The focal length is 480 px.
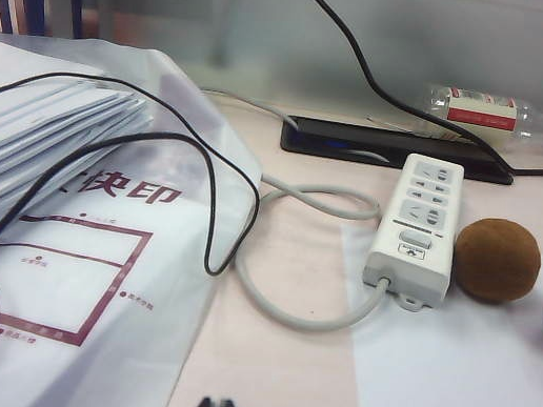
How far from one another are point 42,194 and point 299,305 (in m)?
0.190

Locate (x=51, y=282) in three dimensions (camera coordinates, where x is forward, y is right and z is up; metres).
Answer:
(0.271, -0.126, -0.045)

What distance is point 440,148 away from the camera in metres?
0.576

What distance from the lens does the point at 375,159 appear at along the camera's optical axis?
549 millimetres

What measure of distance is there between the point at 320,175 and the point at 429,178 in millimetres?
110

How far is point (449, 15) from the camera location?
0.595 m

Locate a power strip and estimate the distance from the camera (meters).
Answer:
(417,227), 0.368 meters

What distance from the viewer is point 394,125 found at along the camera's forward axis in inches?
25.67

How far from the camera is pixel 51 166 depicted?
0.326 meters

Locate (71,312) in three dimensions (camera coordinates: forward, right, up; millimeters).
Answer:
(256, -108, -59)

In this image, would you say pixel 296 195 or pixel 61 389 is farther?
pixel 296 195

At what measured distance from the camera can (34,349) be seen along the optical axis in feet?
0.767

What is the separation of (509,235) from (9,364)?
0.322 meters

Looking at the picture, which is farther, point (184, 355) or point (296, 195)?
point (296, 195)

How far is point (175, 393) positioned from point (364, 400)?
0.347 feet

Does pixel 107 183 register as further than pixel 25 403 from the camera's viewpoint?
Yes

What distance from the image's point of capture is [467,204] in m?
0.490

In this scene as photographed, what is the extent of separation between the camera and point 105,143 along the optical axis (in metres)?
0.359
